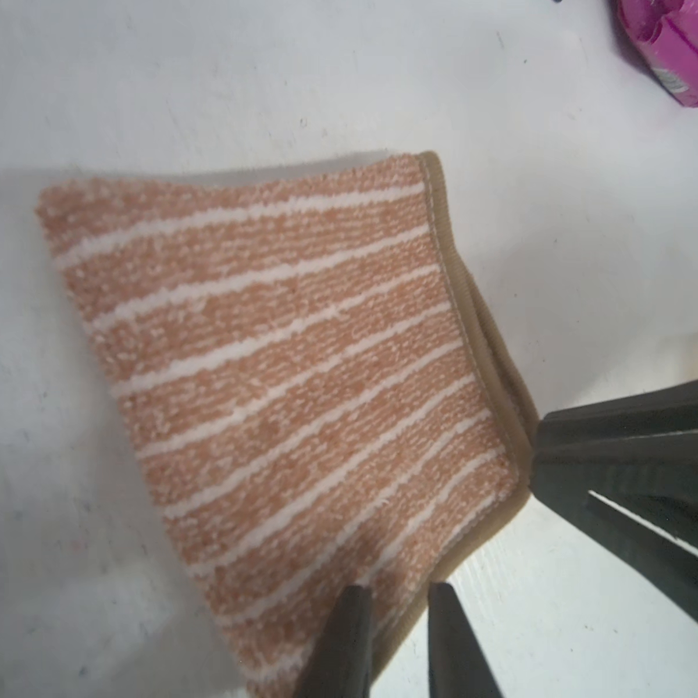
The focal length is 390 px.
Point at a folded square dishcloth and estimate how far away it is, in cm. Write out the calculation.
Pixel: (276, 374)
Edge pixels: (236, 186), (409, 629)
Span in the image = √((409 − 236)² + (629 − 186)²) = 476 px
Actual span ≈ 13.6 cm
Distance from the camera = focal length × actual span / span in the image = 390 × 13.6 / 476 = 11.1 cm
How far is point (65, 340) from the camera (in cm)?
9.9
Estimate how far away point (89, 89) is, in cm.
11.2
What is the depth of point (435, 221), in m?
0.153
